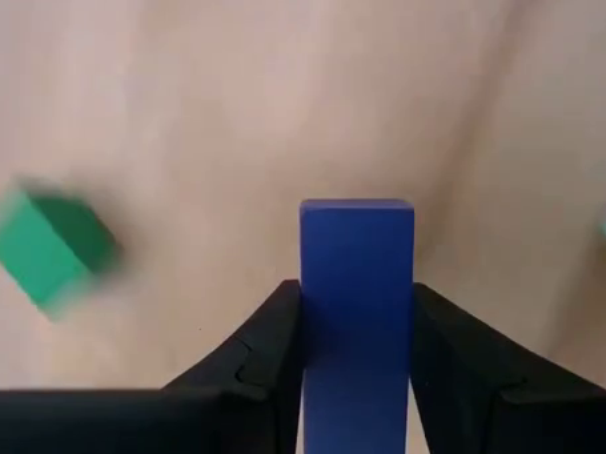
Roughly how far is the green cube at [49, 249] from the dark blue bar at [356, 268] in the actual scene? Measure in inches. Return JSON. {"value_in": 4.5}
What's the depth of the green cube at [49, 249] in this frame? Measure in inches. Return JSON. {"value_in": 5.9}
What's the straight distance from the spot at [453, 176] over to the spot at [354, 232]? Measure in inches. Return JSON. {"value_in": 2.1}
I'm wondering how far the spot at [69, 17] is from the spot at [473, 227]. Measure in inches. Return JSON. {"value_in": 6.0}
